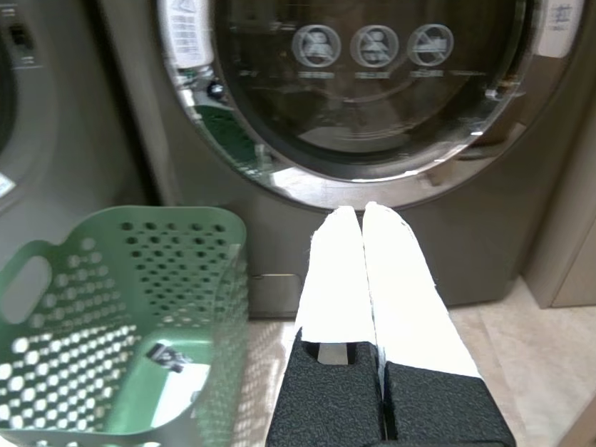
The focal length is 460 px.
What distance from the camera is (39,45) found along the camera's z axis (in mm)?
625

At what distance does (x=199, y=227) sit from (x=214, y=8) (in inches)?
13.67

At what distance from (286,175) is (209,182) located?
0.413ft

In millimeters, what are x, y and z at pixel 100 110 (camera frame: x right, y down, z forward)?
(-286, -163, 693)

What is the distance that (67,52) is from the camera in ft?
2.079

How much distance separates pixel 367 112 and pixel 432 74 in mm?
100

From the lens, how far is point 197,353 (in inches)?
35.52

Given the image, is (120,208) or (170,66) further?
(120,208)

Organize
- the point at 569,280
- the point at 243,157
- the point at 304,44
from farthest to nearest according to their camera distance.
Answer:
the point at 569,280 → the point at 243,157 → the point at 304,44

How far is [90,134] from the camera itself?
27.72 inches

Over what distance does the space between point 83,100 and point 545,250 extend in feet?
2.835

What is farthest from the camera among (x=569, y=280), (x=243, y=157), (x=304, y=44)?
(x=569, y=280)

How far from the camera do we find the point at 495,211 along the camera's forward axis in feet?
2.567

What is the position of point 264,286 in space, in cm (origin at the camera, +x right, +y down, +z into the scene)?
(-6.2, 12.1, 88.3)

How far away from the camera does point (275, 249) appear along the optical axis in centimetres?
82.0

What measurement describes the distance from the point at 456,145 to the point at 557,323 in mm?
494

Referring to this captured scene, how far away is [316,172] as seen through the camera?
2.281 ft

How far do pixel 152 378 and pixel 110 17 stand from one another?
23.89 inches

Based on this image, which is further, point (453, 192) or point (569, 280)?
point (569, 280)

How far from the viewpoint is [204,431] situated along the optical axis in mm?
571

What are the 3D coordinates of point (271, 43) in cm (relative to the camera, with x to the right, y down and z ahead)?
(-3.3, -22.8, 59.4)

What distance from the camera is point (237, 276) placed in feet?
2.217

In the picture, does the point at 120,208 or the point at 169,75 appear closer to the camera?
the point at 169,75
